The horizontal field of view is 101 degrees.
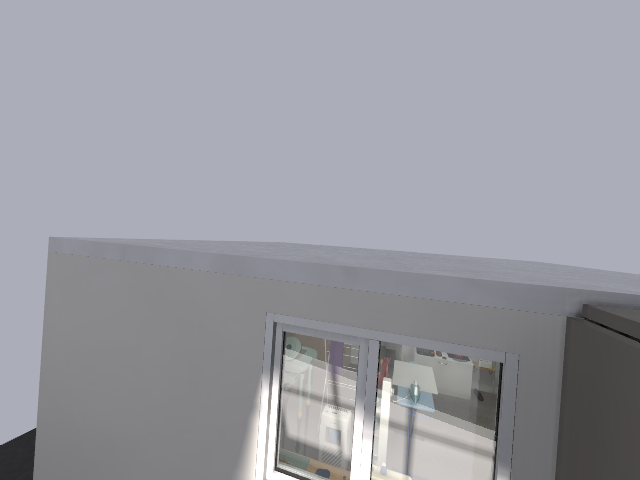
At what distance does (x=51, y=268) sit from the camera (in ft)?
7.001

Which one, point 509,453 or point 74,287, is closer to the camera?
point 509,453

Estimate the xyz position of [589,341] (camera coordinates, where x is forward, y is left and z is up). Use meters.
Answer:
(0.964, -0.979, -0.369)

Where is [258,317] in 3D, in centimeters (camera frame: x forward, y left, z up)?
(155.1, 35.9, -45.3)

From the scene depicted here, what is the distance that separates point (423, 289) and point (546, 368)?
57.4 cm

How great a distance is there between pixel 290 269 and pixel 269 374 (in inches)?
24.36

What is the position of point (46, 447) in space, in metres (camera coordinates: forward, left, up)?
(2.113, 2.178, -1.652)

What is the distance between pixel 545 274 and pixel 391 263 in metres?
1.016

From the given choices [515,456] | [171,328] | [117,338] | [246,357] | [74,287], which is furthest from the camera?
[74,287]

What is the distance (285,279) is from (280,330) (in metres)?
0.300

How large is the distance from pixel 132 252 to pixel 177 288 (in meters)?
0.467

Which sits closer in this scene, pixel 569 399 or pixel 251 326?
pixel 569 399

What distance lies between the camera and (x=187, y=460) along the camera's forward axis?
168.8 cm

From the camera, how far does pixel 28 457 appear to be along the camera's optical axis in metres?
2.850

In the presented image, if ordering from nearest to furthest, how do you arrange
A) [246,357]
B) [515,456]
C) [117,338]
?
[515,456]
[246,357]
[117,338]

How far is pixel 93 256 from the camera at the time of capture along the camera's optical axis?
1987mm

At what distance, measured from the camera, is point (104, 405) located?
1923 mm

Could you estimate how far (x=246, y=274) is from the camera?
1.581 meters

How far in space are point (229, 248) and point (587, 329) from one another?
2178 millimetres

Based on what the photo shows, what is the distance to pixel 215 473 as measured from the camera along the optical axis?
5.322ft

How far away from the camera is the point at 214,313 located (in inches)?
64.78

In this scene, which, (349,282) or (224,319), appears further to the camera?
(224,319)

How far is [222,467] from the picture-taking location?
1.607 metres
